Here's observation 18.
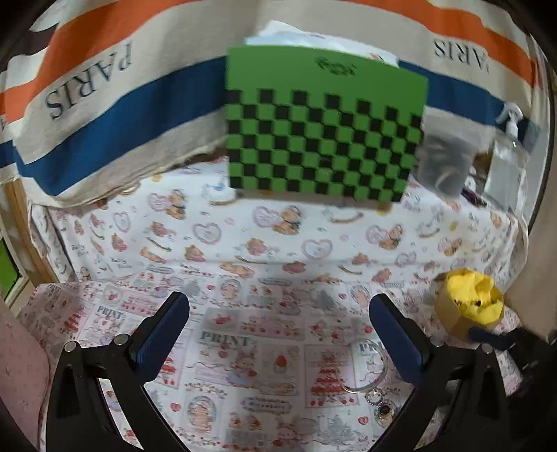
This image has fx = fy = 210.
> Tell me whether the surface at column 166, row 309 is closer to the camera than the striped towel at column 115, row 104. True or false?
True
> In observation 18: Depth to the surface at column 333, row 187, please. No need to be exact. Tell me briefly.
Approximately 7 inches.
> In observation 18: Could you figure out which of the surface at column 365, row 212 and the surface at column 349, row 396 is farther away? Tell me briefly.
The surface at column 365, row 212, by depth.
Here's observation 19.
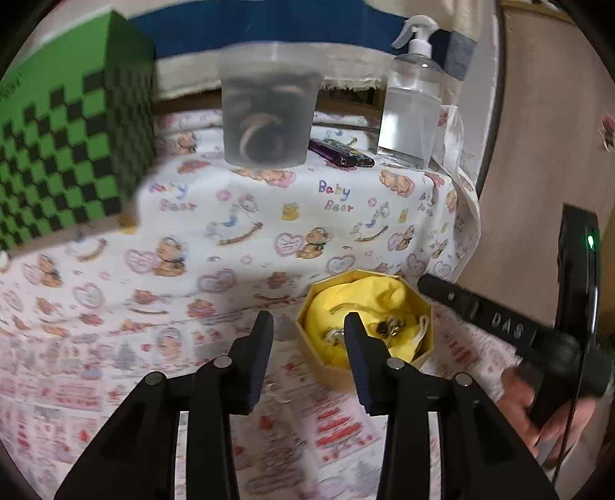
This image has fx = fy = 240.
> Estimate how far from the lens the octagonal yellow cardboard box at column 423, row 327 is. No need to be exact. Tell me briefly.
Somewhere near 7 inches.
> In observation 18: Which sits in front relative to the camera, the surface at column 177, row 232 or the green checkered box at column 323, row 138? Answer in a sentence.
The green checkered box at column 323, row 138 is closer.
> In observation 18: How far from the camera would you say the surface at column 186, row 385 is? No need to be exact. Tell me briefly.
6 inches or so.
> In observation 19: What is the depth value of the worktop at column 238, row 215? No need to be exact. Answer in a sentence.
It's 7 inches away.
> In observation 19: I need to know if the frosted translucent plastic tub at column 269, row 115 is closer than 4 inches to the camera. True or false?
False
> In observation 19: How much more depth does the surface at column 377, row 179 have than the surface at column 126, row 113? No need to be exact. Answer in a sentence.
Depth difference is 4 inches.
